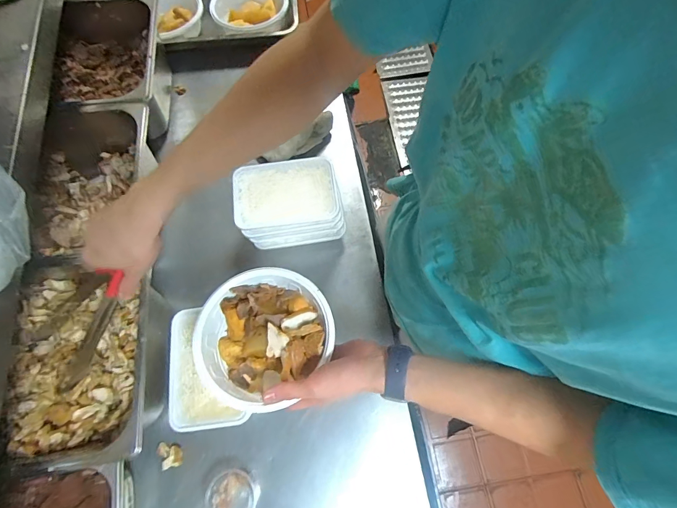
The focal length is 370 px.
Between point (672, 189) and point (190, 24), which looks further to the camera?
point (190, 24)

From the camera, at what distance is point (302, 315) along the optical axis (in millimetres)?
485

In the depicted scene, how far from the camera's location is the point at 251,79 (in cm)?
34.3

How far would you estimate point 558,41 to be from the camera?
0.200 metres

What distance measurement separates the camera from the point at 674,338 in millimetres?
191

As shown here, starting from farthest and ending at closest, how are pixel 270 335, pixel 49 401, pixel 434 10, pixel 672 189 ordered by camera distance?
pixel 49 401
pixel 270 335
pixel 434 10
pixel 672 189

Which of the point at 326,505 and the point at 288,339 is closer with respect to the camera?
the point at 288,339

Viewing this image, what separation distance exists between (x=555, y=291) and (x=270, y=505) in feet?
1.718

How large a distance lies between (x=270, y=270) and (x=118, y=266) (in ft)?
0.569

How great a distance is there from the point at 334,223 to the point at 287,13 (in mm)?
530

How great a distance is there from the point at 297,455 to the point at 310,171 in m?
0.451

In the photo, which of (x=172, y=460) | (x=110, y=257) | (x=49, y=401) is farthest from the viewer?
(x=172, y=460)

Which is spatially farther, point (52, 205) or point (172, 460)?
point (52, 205)

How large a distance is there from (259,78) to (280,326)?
285 mm

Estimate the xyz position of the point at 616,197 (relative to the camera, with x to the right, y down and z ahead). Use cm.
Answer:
(14.5, -2.9, 19.5)

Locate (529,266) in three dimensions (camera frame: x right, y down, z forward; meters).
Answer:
(0.138, 0.009, 0.270)

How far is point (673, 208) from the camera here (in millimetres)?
173

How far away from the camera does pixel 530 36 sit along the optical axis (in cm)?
21.6

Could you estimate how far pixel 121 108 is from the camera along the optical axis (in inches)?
23.79

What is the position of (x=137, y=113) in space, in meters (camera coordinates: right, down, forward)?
(-0.333, -0.233, 0.598)

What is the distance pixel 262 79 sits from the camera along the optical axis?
0.345 meters

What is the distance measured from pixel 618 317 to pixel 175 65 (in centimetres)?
90.0

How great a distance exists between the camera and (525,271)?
0.274 metres
